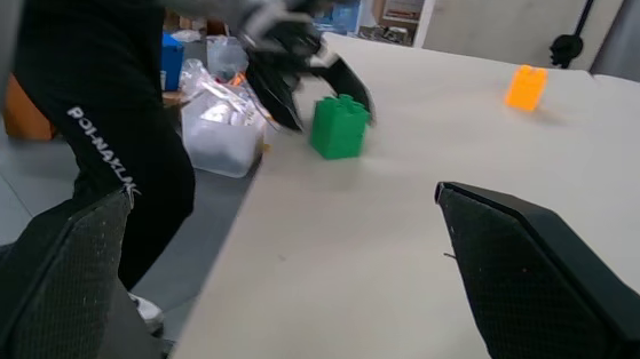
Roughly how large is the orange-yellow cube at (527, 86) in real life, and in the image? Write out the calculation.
Actual size ≈ 4.8 cm
Opposite edges: (519, 108), (534, 67)
Size in the image = √((534 − 519)² + (108 − 67)²) = 44 px
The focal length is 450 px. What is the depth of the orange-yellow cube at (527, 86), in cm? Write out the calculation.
Distance from the camera = focal length × actual size ÷ size in the image = 450 × 4.8 ÷ 44 = 49.1 cm
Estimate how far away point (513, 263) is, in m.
0.07
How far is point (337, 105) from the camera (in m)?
0.34
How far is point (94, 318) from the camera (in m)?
0.08
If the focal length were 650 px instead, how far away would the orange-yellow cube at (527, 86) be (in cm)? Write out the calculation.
Distance from the camera = focal length × actual size ÷ size in the image = 650 × 4.8 ÷ 44 = 70.9 cm
